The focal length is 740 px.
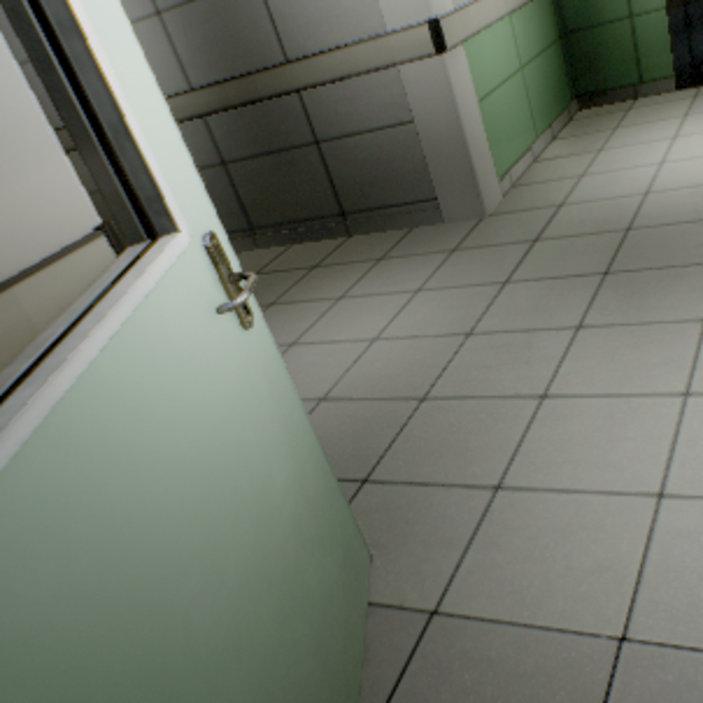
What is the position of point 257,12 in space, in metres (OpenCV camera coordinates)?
(-0.52, -2.01, 4.67)

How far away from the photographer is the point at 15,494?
883mm

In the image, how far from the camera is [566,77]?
603 centimetres

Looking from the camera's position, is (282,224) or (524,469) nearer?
(524,469)

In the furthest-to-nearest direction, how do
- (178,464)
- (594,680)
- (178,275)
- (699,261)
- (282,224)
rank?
1. (282,224)
2. (699,261)
3. (594,680)
4. (178,275)
5. (178,464)

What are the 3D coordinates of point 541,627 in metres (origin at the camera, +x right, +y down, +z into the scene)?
(0.47, 0.68, 1.74)

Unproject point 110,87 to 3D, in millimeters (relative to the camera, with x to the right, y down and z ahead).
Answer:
(-404, -453, 1381)

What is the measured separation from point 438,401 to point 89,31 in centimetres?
184

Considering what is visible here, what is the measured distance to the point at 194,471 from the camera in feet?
4.24

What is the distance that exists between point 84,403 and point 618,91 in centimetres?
597

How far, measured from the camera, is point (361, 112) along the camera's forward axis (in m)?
4.67

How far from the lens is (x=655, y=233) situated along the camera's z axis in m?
3.52

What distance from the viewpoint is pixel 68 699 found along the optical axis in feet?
2.83

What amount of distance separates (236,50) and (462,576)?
3938 mm

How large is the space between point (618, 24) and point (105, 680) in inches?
242

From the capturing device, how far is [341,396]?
3.17 m

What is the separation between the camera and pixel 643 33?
568 cm

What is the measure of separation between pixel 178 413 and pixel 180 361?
0.11 metres

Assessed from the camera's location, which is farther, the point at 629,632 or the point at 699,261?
the point at 699,261

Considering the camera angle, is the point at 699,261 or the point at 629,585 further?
the point at 699,261

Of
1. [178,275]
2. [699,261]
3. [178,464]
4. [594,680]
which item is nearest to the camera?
[178,464]

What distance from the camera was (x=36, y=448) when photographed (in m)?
0.94

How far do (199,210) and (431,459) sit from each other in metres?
1.26
